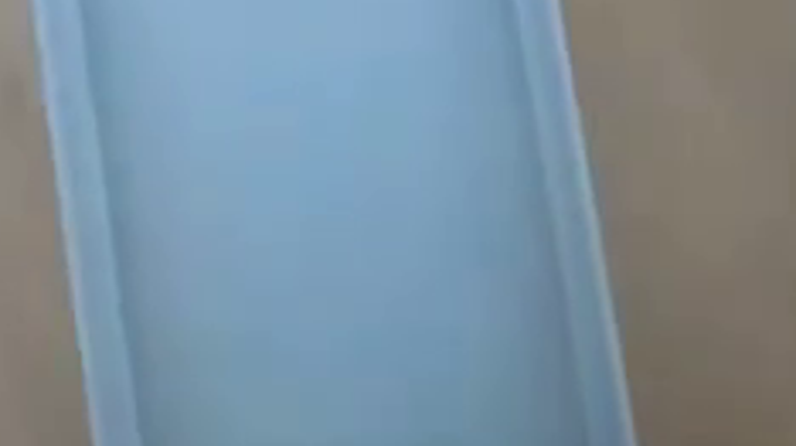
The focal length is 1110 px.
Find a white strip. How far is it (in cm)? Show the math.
Position in the image: (345, 308)
Opposite edges: (87, 380), (607, 294)
Apparent size = √((607 − 87)² + (380 − 294)²) = 527 px
Real size ≈ 5.2 cm
Distance = focal length × real size ÷ apparent size = 1110 × 5.2 ÷ 527 = 11.0 cm
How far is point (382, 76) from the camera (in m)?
0.109
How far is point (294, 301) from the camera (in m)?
0.109
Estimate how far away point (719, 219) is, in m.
0.110
